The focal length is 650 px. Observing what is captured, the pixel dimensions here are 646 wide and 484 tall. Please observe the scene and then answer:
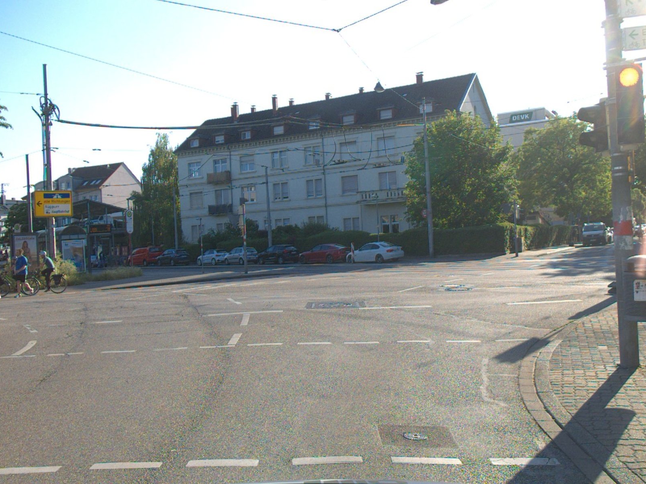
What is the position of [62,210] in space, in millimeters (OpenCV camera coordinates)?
(-12978, -1493, 32412)

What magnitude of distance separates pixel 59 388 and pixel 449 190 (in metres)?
44.2

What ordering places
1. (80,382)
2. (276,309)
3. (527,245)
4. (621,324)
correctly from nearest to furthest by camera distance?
(80,382) < (621,324) < (276,309) < (527,245)

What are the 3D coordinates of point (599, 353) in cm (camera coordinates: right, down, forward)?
(336, 129, 793)

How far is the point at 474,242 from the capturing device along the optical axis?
43617 mm

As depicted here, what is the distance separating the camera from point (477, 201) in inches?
1941

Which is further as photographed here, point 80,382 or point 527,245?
point 527,245

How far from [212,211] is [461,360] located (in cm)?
7190

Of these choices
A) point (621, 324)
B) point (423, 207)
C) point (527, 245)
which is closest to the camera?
point (621, 324)

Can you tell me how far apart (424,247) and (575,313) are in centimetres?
3461

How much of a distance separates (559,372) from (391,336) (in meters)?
3.04

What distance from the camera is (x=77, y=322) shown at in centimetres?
1323

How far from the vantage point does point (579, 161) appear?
2981 inches

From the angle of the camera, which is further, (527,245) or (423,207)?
(527,245)

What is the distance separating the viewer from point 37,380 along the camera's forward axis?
7615 millimetres

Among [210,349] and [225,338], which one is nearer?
[210,349]

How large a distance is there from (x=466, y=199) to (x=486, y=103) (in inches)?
1138

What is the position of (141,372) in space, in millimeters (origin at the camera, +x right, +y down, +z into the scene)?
(-2135, 1462, 7689)

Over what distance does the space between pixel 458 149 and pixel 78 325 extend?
39.3m

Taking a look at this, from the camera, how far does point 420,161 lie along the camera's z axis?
161 ft

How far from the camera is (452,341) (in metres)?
9.31

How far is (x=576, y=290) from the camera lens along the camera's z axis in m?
15.1

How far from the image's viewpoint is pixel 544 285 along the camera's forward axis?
54.8 ft
